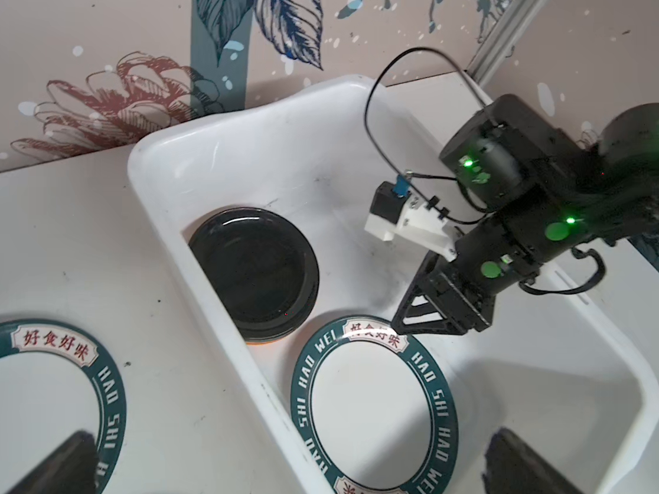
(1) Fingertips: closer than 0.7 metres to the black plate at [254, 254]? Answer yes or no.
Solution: Yes.
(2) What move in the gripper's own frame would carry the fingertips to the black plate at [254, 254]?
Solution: Left by 0.036 metres, down by 0.151 metres, forward by 0.334 metres.
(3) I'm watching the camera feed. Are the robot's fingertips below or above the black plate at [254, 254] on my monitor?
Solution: Below.
